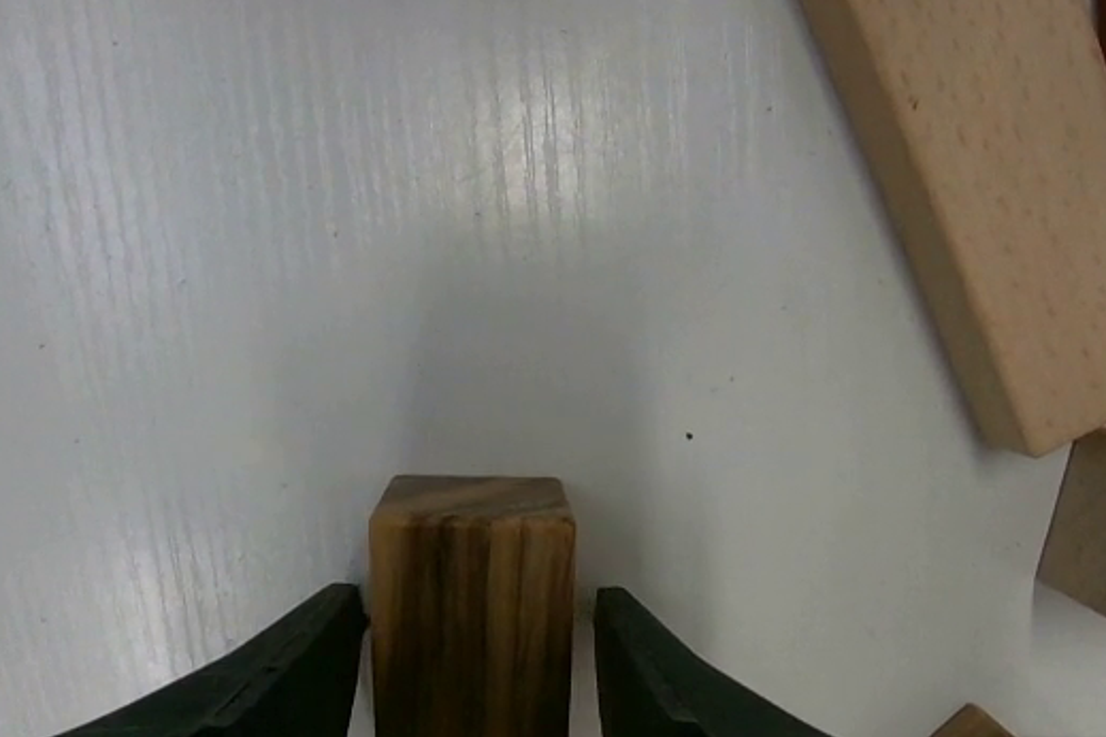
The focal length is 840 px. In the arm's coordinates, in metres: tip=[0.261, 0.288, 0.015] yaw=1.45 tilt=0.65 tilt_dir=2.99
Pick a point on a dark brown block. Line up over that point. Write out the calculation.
Dark brown block: at (472, 554)
Going straight down, the gripper lands at: (474, 603)
Error right in the image ≈ 0.000 m
Error up in the image ≈ 0.017 m
Image right, in the arm's axes = (cos(yaw), sin(yaw)) = (cos(1.45), sin(1.45)) = (0.121, 0.993)
Image up, in the arm's axes = (-sin(yaw), cos(yaw)) = (-0.993, 0.121)
Move = error right * image right + error up * image up = 0.000 * (0.121, 0.993) + 0.017 * (-0.993, 0.121) = (-0.017, 0.002) m
Goal = tip + move = (0.261, 0.288) + (-0.017, 0.002) = (0.244, 0.290) m
Distance to move = sqrt((-0.017)^2 + 0.002^2) = 0.017 m
Lined up before the move (within 0.02 m)? 0.017 < 0.02, so yes
